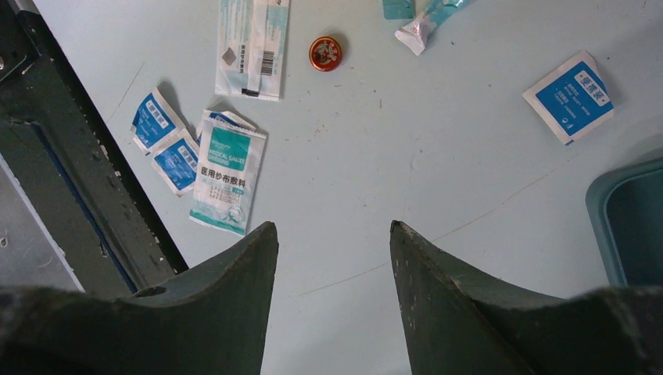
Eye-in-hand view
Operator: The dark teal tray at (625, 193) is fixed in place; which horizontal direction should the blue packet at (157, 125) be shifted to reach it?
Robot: Right
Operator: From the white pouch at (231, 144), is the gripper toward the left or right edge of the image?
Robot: Right
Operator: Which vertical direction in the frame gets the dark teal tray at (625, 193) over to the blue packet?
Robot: Up
